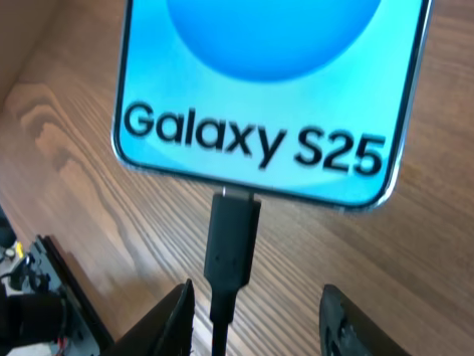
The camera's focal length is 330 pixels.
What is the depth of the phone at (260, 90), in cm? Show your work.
Physical size ≈ 6.7 cm
Edge pixels: (118, 75), (410, 107)
Size in pixels = √((410 - 118)² + (107 - 75)²) = 294 px
Distance from the camera = focal length · physical size / size in pixels = 330 · 6.7 / 294 = 7.5 cm
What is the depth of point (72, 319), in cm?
41.3
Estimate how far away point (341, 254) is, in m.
0.301
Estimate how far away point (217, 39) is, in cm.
7.3
